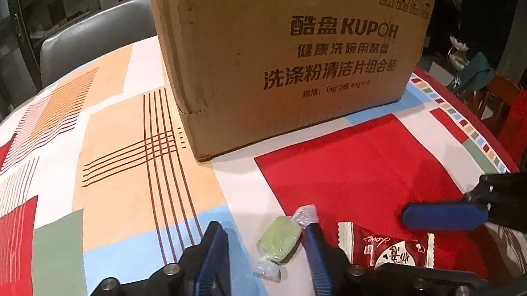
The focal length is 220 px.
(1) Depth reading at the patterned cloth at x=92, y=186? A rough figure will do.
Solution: 145 mm
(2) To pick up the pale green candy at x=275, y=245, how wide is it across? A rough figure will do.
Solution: 18 mm
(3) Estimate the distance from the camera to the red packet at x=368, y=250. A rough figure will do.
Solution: 105 mm
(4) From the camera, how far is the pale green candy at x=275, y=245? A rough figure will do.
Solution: 116 mm
